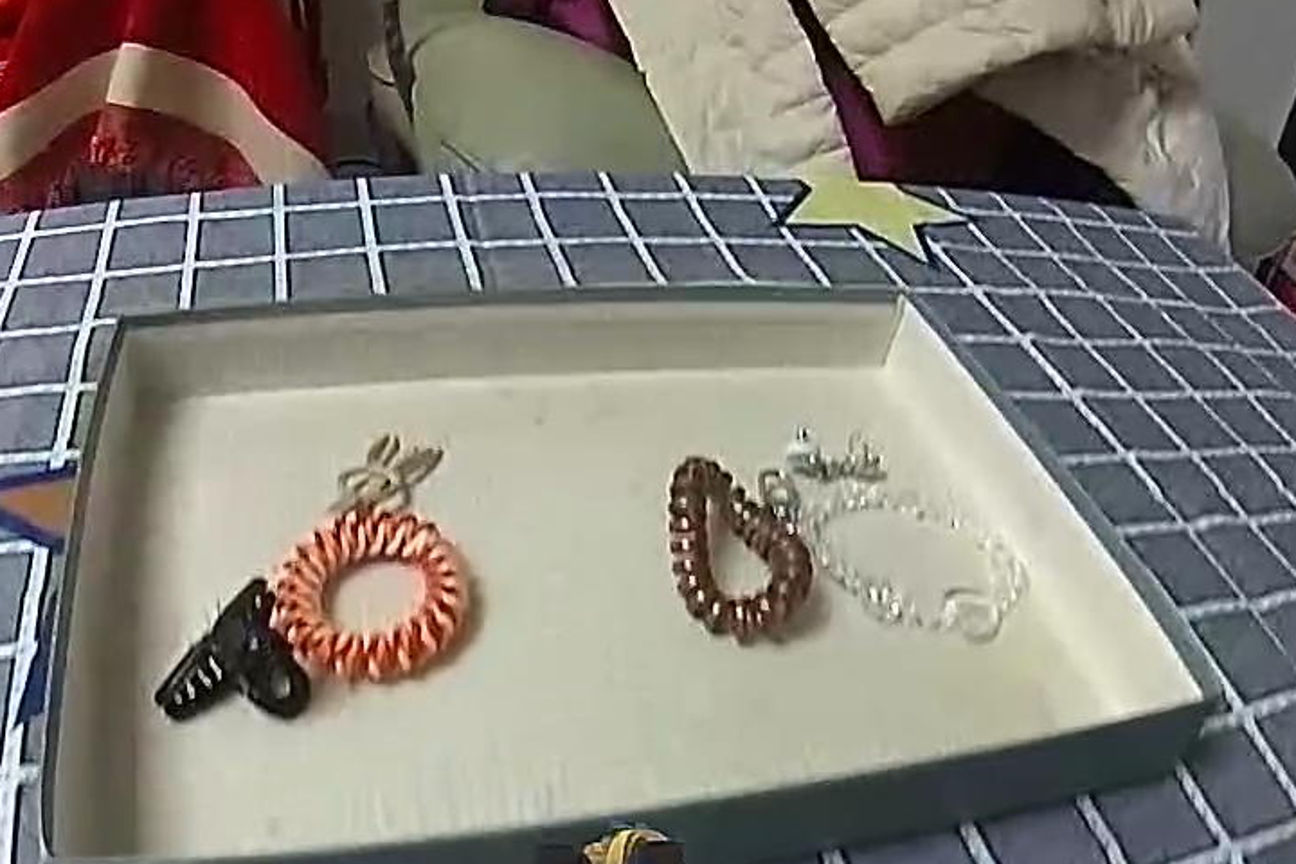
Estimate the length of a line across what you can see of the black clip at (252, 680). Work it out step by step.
Real size: about 3.0 cm
Endpoints: (202, 635), (293, 717)
Size in pixels = sqrt((293 - 202)^2 + (717 - 635)^2) = 122 px
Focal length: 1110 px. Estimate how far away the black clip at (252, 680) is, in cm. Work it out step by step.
Distance from the camera = focal length * real size / size in pixels = 1110 * 3.0 / 122 = 27.3 cm
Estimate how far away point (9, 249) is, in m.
0.424
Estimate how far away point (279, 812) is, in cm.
24.8
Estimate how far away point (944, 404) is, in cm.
39.2
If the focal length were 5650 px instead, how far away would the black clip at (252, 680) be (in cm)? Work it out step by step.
Distance from the camera = focal length * real size / size in pixels = 5650 * 3.0 / 122 = 138.9 cm
